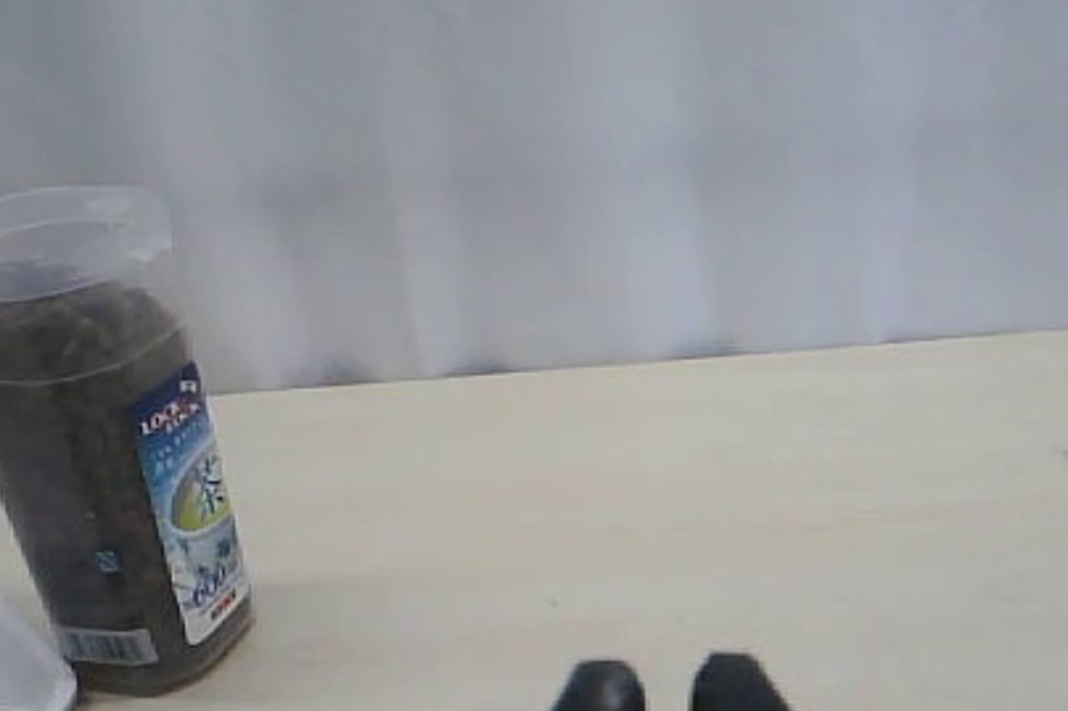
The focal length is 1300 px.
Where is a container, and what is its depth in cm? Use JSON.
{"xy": [91, 442], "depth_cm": 42.6}
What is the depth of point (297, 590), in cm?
53.6
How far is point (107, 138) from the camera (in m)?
0.660
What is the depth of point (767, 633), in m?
0.482
